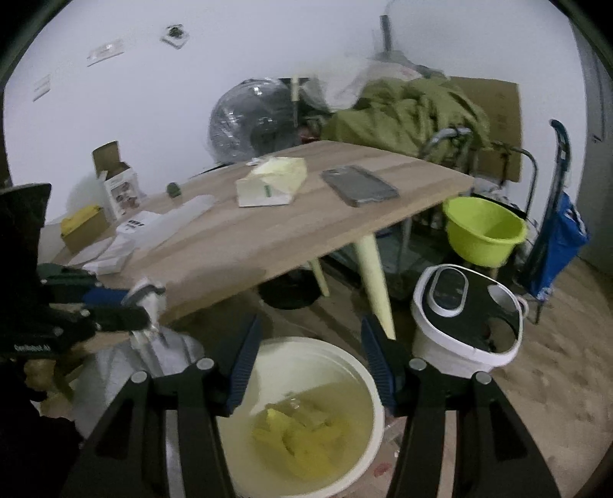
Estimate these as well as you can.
In the comparison between the wooden table at (268,238) and the black lid at (466,318), the closer to the camera is the wooden table.
Given pixel (349,390) and pixel (254,208), the farther one from the lens is pixel (254,208).
The distance of the black lid at (466,318) from the phone at (358,186) is about 51 centimeters.
The depth of pixel (199,259) is 27 centimeters.
